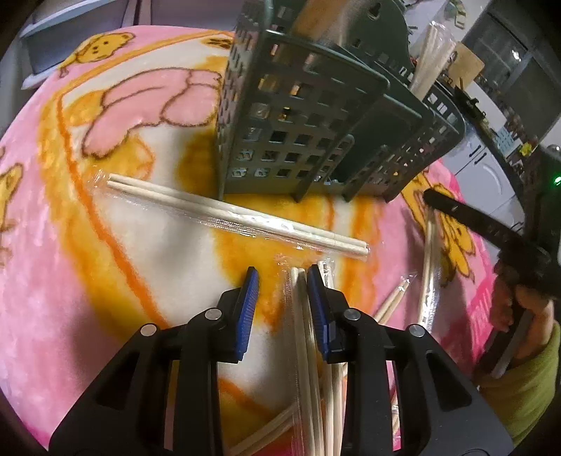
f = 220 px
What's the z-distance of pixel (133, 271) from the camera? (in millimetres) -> About 96 mm.
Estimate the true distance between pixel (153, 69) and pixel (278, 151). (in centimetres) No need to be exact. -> 24 cm or so.
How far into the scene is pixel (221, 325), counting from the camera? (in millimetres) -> It's about 73 mm away.
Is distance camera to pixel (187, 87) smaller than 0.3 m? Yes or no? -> yes
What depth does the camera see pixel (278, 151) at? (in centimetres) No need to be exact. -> Roughly 11 cm.
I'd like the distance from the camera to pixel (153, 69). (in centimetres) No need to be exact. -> Maybe 19 cm.
